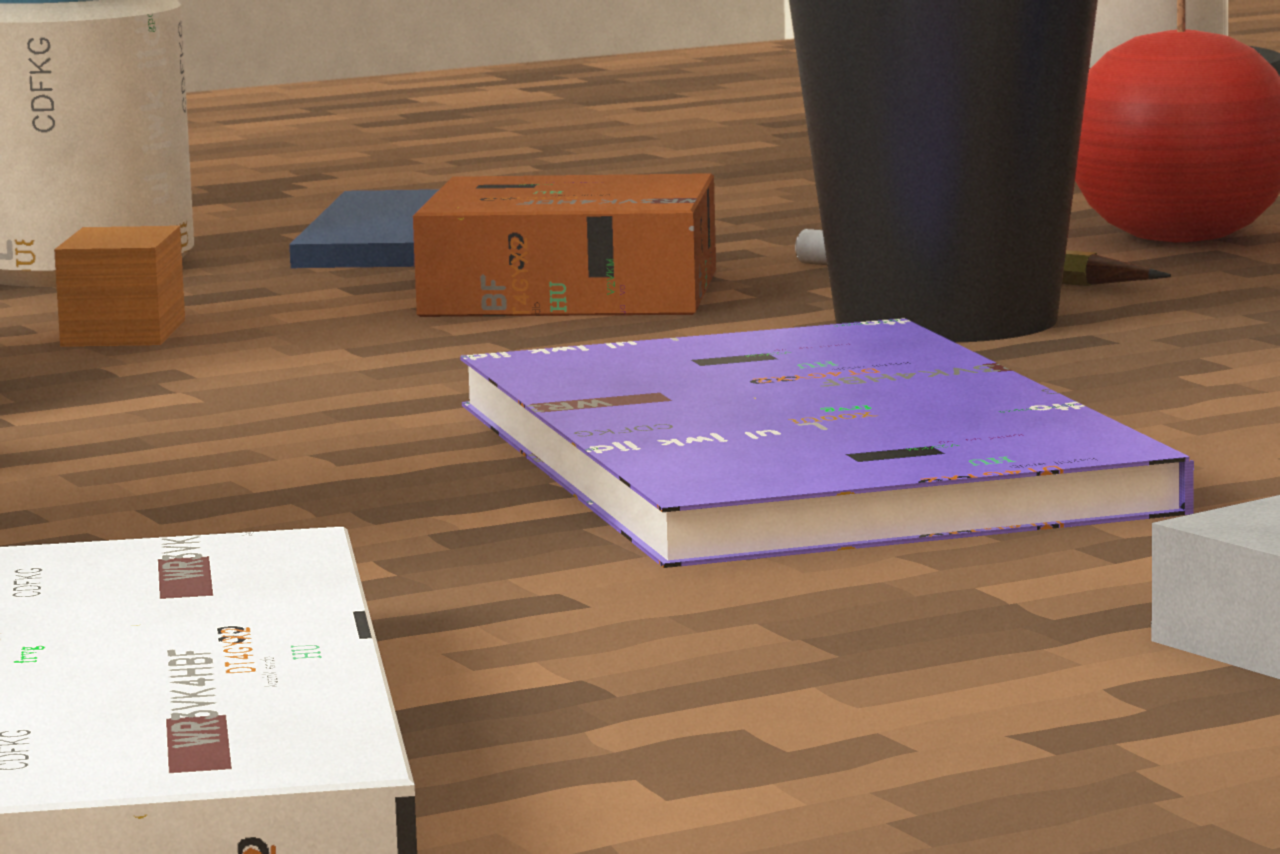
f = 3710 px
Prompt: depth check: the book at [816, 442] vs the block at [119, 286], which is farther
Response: block

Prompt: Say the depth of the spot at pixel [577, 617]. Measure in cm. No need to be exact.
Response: 72

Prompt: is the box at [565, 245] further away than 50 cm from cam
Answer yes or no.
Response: Yes

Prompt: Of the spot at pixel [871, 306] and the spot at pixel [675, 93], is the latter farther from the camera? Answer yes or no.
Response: Yes

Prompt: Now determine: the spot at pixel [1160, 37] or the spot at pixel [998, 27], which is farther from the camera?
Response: spot at pixel [1160, 37]

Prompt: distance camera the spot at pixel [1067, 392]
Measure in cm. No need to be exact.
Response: 91

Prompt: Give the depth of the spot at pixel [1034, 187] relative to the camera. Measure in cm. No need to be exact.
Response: 97

